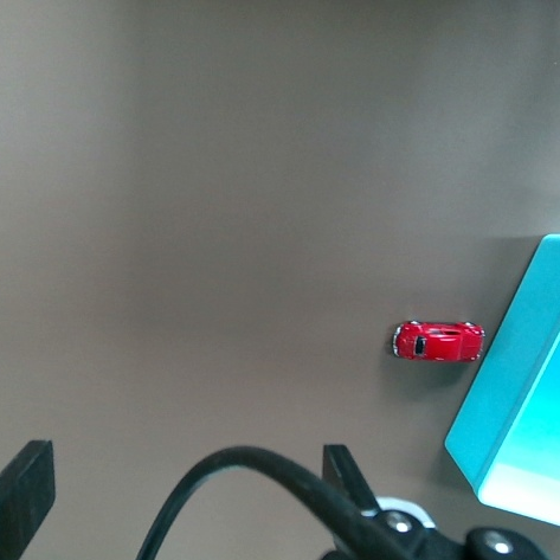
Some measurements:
**How wide is the toy near [417, 340] where the fingers would close on it?**
4.4 cm.

**Report the depth value at the turquoise-blue rectangular box.**
59.6 cm.

**longest dimension the toy near [417, 340]**
10.0 cm.

**Tell me how far into the scene the toy near [417, 340] sits, measured from the camera.**
52.4 cm.

